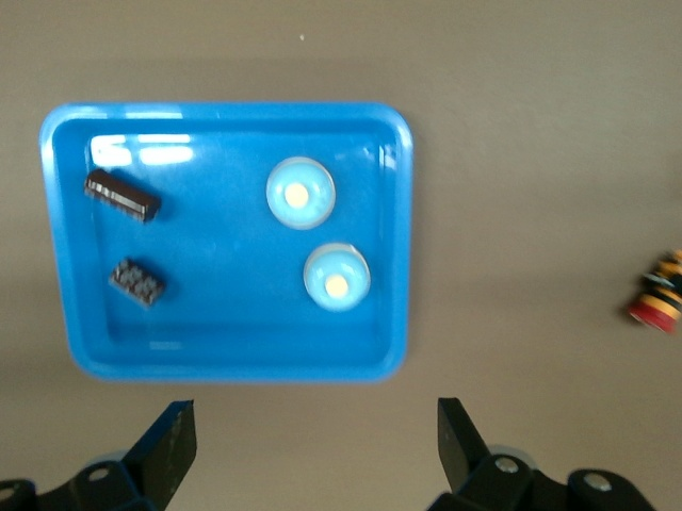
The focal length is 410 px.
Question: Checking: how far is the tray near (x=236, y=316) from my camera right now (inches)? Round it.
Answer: 17in

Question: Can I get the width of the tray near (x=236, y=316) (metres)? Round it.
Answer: 0.33m

